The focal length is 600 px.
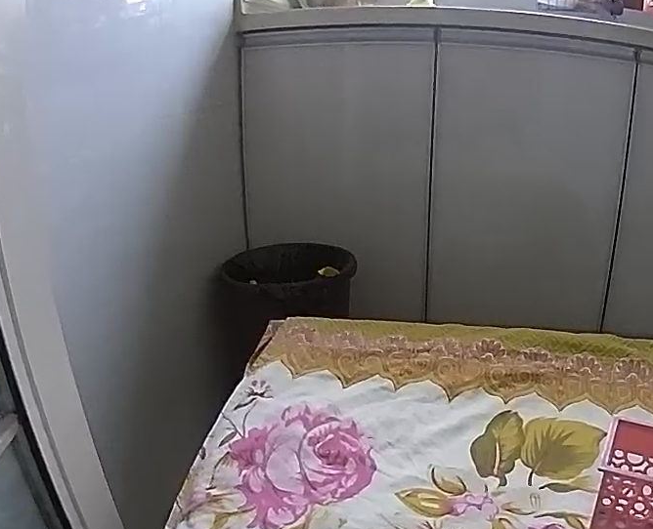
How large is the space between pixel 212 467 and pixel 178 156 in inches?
23.28

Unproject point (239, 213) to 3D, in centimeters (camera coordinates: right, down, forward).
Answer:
(-18.9, -11.3, 128.8)

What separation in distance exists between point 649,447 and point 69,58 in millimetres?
726

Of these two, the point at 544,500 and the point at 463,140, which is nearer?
the point at 544,500

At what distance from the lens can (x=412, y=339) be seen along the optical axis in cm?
75.4

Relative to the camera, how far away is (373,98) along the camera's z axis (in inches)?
46.99

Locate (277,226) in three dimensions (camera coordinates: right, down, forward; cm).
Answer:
(-10.9, -8.4, 132.2)

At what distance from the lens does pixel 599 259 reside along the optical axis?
1.211 m

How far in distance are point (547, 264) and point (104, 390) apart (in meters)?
0.925

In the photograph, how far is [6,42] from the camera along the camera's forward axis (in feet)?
1.225

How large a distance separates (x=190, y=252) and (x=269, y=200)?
30.7 cm

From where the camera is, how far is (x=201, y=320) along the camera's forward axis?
1.086 m

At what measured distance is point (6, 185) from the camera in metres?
0.396

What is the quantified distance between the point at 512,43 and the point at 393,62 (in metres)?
0.236

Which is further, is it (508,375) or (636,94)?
(636,94)

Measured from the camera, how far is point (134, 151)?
2.733 ft

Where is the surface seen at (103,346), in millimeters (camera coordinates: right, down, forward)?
(-297, 94, 753)

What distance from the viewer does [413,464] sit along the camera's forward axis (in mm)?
532

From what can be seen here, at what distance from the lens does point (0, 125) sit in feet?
1.254

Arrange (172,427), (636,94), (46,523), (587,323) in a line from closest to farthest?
(46,523)
(172,427)
(636,94)
(587,323)

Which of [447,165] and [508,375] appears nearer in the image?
[508,375]

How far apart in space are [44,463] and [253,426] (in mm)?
231

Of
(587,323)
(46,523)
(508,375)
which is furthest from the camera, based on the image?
(587,323)
